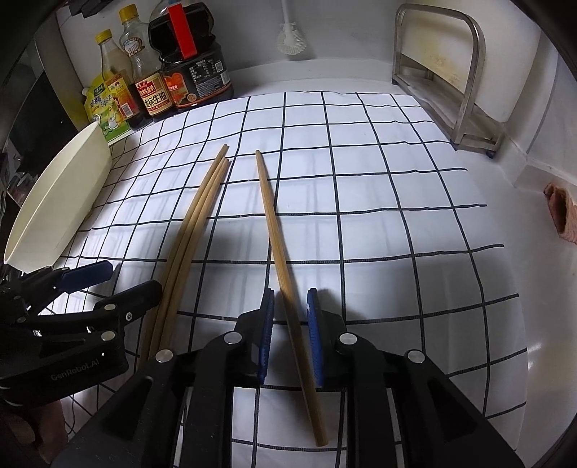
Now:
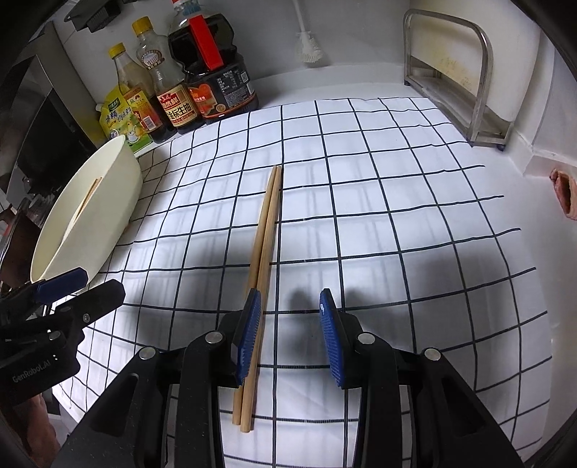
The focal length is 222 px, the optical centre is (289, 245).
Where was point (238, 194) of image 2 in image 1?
[185, 186]
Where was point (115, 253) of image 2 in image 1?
[76, 238]
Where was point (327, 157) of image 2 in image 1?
[283, 150]
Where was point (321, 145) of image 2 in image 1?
[279, 138]
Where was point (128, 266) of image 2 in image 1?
[84, 253]
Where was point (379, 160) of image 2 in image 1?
[340, 156]
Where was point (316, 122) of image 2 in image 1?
[280, 114]
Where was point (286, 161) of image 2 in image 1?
[239, 153]
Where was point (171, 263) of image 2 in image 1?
[116, 253]
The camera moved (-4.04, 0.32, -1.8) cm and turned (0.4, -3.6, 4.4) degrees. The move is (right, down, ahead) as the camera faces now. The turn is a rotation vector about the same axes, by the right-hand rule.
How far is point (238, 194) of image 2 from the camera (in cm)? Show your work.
Same point in image 1: (185, 186)
Lens distortion: too large to triangulate
Depth by eye ≈ 21.8 cm
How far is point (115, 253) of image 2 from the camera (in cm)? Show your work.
Same point in image 1: (76, 238)
Lens distortion: too large to triangulate
Depth by eye ≈ 22.6 cm
